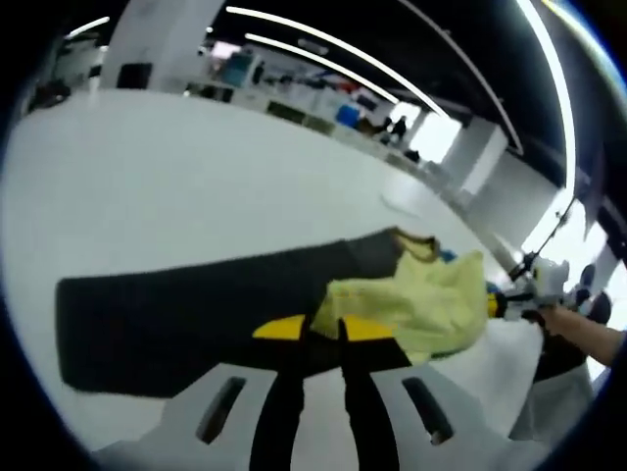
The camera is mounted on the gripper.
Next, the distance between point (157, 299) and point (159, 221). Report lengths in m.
Roughly 0.09 m
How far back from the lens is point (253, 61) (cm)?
Roughly 148 cm
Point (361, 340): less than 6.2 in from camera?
Yes
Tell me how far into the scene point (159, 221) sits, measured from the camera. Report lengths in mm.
Roughly 166 mm
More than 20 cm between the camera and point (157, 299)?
No
